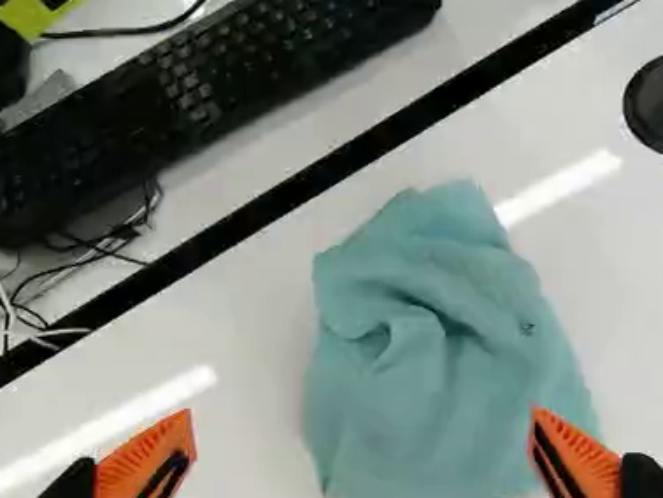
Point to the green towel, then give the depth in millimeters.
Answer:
[435,363], 265 millimeters

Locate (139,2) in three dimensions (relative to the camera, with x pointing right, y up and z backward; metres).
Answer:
(-0.201, 0.254, -0.502)

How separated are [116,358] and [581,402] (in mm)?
376

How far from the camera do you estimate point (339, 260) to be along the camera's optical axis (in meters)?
0.304

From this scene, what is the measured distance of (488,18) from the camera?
385mm

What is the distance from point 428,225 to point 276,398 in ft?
0.589

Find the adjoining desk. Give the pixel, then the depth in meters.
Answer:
[172,214], 0.402 meters

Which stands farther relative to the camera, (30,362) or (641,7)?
(30,362)

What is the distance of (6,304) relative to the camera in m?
0.371

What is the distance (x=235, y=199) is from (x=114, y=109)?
0.469 ft

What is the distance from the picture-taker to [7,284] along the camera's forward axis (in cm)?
40.9

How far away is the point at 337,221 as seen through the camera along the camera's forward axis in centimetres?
36.3

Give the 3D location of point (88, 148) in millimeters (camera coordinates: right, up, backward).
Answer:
(-220, 88, -413)

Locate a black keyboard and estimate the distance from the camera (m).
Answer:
(216, 83), 0.399 m

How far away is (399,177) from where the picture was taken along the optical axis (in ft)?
1.190

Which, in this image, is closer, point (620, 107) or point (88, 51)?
point (620, 107)

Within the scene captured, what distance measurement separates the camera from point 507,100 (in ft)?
1.184

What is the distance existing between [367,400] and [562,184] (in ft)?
0.727

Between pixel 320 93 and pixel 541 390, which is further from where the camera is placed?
pixel 320 93

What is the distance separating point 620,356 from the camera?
0.271m
